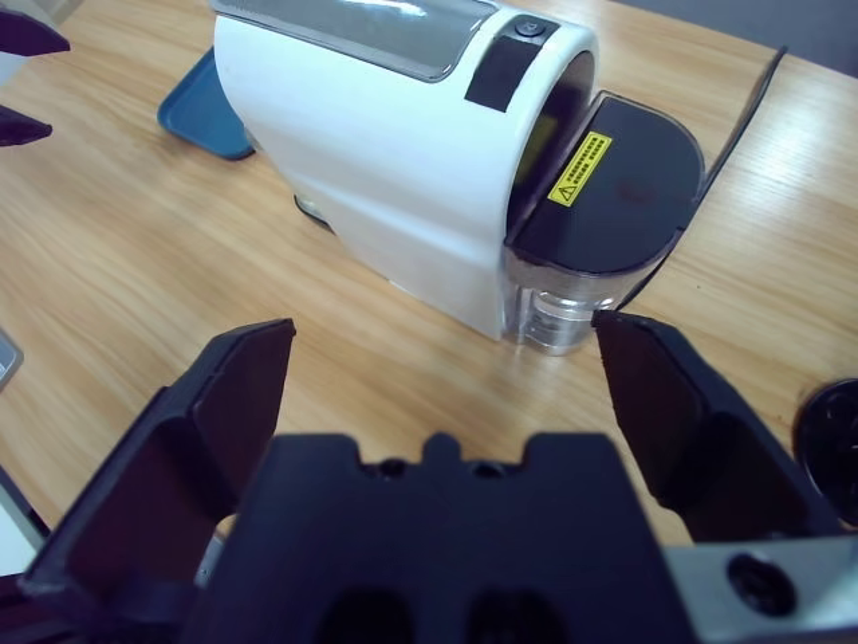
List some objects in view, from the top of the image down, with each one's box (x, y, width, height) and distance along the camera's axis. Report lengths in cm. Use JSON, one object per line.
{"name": "white coffee machine", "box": [212, 0, 492, 354], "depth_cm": 17.4}
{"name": "blue tray", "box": [157, 48, 96, 112], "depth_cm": 51.1}

